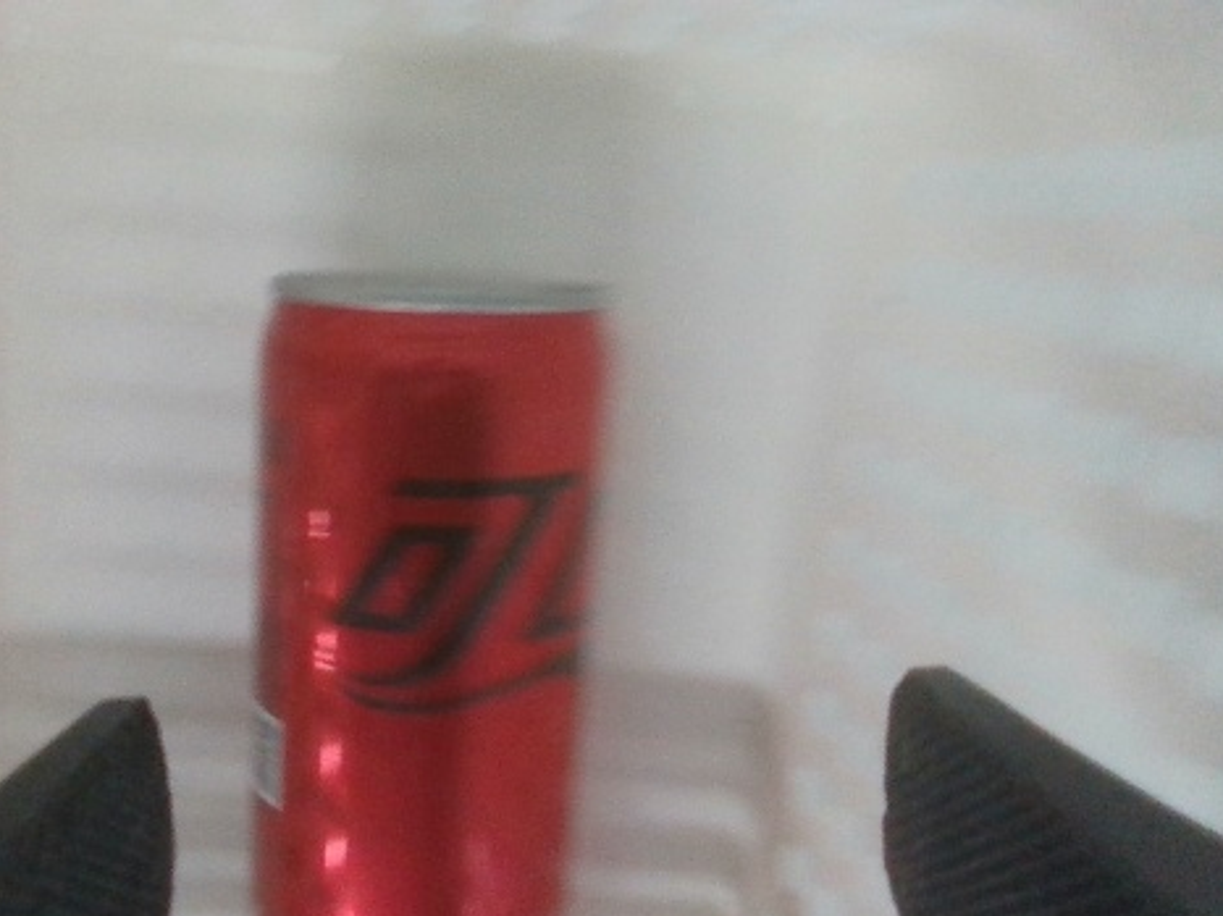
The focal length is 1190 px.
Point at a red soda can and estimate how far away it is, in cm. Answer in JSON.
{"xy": [426, 631], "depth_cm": 17.8}
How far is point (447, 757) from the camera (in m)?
0.18
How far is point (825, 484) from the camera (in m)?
0.24
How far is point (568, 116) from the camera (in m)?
0.21
